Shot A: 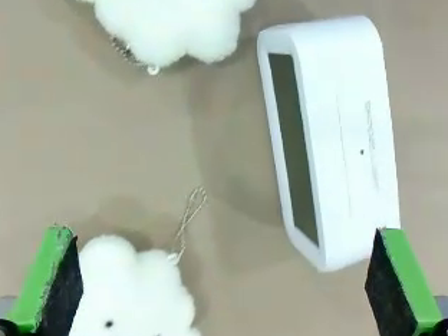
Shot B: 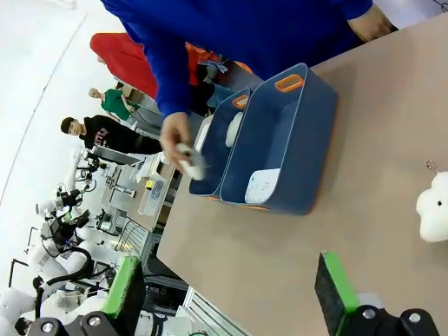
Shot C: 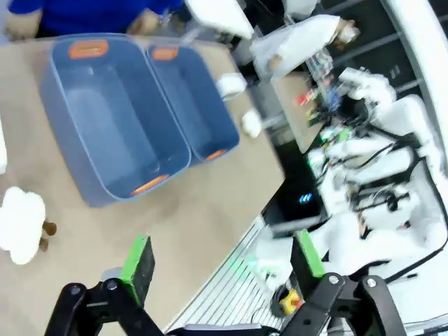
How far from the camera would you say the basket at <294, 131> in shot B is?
49.9 centimetres
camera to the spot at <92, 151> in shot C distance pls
40.6 centimetres
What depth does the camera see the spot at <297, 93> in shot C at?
213.9 centimetres
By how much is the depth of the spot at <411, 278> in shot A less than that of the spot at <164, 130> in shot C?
37.1 centimetres
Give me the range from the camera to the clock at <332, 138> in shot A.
25.7 centimetres
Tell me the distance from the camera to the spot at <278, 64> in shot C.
214.2 centimetres
